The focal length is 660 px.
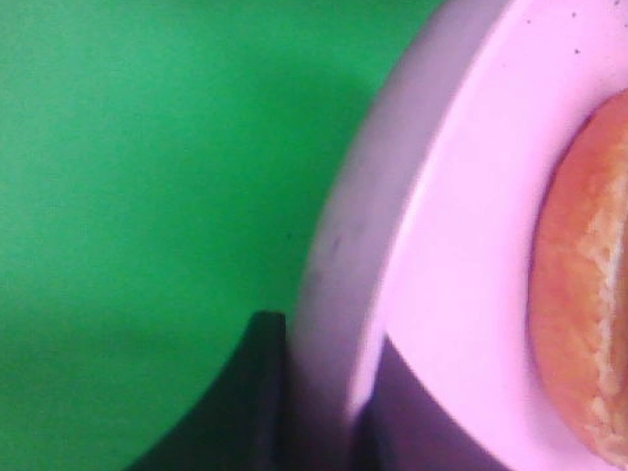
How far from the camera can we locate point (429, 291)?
14.0 cm

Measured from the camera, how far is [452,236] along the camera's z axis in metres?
0.143

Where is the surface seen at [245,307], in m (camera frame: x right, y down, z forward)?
(-0.029, 0.030, 0.278)

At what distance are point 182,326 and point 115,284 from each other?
3.6 centimetres

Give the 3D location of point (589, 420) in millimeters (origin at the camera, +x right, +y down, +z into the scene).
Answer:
(60, 40, 148)

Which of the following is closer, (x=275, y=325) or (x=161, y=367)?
(x=275, y=325)

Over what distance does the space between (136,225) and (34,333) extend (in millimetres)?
48

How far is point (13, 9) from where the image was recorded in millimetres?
202

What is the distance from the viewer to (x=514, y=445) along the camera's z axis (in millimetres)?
162

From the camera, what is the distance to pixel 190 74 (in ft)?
0.796

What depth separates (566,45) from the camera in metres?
0.148

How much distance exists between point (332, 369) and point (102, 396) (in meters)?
0.175

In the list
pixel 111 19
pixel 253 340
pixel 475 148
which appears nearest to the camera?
pixel 253 340

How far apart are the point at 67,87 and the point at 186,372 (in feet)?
0.389

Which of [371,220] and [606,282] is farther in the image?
[606,282]

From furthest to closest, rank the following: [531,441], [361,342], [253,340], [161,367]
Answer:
[161,367] > [531,441] > [253,340] > [361,342]

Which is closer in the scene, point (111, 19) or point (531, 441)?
point (531, 441)

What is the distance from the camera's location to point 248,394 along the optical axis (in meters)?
0.091

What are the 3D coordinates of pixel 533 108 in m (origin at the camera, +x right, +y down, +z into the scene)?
(0.050, -0.029, 0.150)

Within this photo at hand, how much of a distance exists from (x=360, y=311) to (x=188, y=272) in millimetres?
179

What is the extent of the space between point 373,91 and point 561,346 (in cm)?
17.6

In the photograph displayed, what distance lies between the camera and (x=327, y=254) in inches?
3.77

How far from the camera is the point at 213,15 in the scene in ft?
0.803
